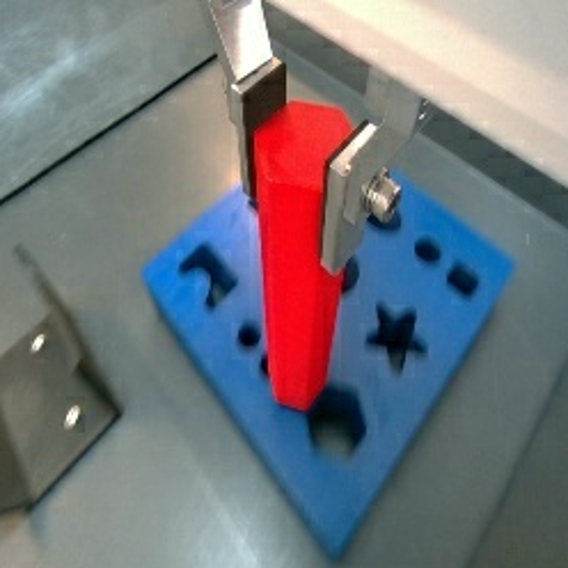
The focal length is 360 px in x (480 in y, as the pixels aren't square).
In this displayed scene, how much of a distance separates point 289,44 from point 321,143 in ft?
1.574

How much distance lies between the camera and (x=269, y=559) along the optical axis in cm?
25.1

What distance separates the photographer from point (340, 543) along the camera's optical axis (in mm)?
212

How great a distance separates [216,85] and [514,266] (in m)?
0.418

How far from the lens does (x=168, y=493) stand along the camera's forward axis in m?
0.274

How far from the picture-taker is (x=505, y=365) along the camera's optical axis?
309 mm

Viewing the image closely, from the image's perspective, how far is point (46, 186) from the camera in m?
0.439

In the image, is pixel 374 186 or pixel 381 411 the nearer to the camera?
pixel 374 186

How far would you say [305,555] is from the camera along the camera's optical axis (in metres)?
0.252

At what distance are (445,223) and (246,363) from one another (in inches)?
7.84

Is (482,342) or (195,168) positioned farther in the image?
(195,168)

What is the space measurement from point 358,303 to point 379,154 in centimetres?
18.8

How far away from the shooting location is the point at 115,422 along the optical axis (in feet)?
0.987

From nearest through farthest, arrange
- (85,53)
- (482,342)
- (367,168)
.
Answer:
(367,168)
(482,342)
(85,53)

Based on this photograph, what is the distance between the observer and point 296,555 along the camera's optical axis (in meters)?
0.252

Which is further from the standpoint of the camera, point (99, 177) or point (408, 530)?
point (99, 177)

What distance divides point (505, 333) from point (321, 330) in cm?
22.4

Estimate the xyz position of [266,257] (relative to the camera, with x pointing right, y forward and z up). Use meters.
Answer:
(-0.008, 0.159, 0.009)

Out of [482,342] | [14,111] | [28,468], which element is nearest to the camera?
[28,468]

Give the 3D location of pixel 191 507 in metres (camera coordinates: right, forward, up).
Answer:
(-0.071, 0.269, -0.127)

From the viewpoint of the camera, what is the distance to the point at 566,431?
0.259 metres

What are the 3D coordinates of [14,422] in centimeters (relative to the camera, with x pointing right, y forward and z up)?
(-22.8, 29.7, -8.8)
